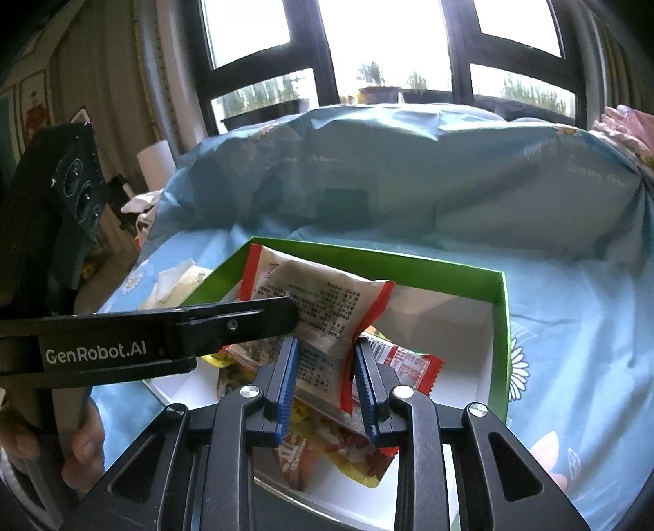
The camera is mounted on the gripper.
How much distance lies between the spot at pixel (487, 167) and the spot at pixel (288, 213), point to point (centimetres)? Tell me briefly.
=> Around 35.5 cm.
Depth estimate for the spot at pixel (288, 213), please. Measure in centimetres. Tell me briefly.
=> Approximately 44.7 cm.
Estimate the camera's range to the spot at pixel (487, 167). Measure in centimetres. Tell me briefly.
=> About 30.8 cm from the camera.
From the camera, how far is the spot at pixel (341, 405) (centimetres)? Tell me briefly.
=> About 10.8 cm.
